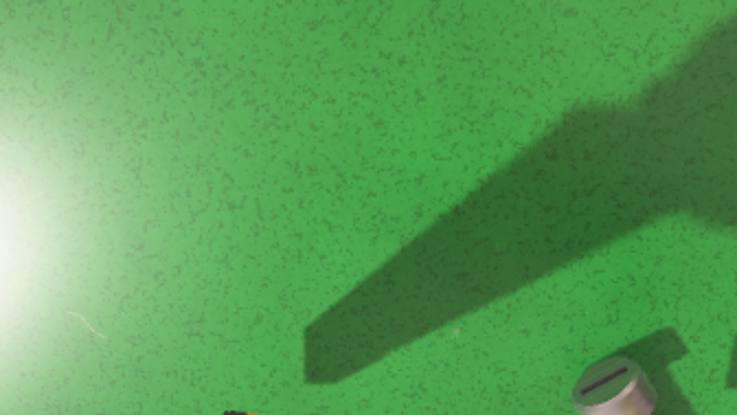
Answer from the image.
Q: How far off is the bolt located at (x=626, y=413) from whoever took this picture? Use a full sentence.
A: The distance from the camera to the bolt located at (x=626, y=413) is 16.5 centimetres.
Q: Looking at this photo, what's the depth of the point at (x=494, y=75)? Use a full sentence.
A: The camera is separated from the point at (x=494, y=75) by 15.9 centimetres.
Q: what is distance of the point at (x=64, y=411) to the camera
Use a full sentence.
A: In this image, the depth of the point at (x=64, y=411) is roughly 18.8 centimetres.
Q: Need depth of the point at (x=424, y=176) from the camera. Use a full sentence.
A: Along the camera's viewing axis, the point at (x=424, y=176) is 16.6 centimetres out.
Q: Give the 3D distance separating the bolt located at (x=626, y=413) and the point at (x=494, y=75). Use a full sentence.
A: A string stretched from the bolt located at (x=626, y=413) to the point at (x=494, y=75) would measure 6.9 centimetres.
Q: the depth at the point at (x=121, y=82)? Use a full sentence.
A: Relative to the camera, the point at (x=121, y=82) sits at a depth of 16.3 centimetres.
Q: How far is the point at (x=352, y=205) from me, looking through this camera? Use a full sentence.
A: The camera sees the point at (x=352, y=205) at a depth of 16.9 centimetres.
